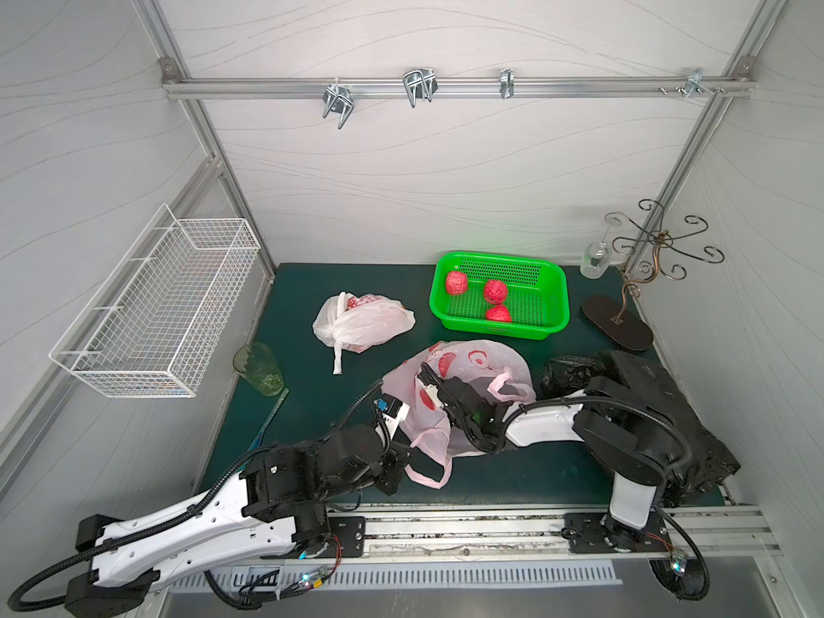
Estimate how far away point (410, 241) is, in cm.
119.6
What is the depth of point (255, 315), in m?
1.18
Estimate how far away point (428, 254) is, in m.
1.25
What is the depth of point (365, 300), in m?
1.03
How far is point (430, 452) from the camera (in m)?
0.73
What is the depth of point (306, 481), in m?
0.51
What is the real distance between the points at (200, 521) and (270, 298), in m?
0.80
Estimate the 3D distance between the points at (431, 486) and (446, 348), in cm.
28.8
